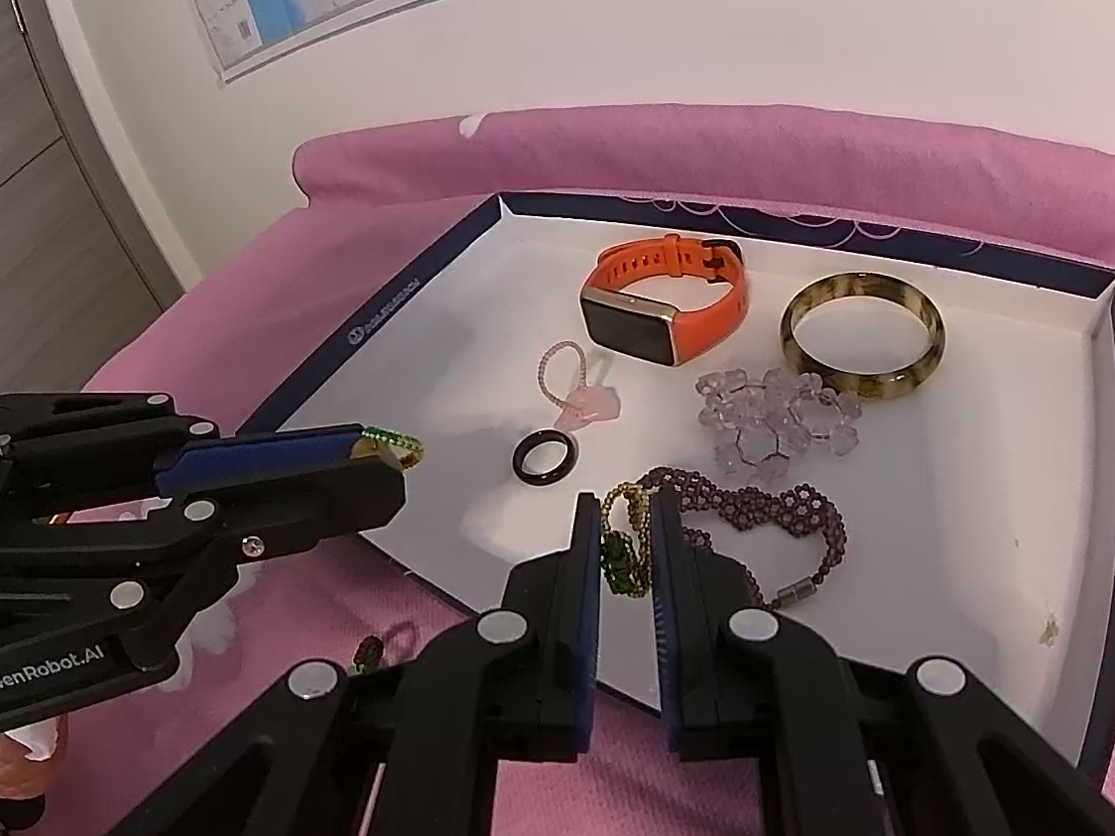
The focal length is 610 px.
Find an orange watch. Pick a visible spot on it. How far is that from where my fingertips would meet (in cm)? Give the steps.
Where the fingertips would meet: pixel (625, 528), depth ≈ 12.9 cm
Orange watch: pixel (636, 325), depth ≈ 22.2 cm
Ahead = object depth − fingertip depth = 22.2 − 12.9 = 9.3 cm
Right of the fingertips ≈ 0.5 cm
Down from the fingertips ≈ -4.9 cm
Total distance = √(ahead² + right² + down²) = √(9.3² + 0.5² + (-4.9)²) = 10.5 cm
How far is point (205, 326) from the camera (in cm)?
36.8
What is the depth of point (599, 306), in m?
0.229
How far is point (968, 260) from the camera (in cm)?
19.9
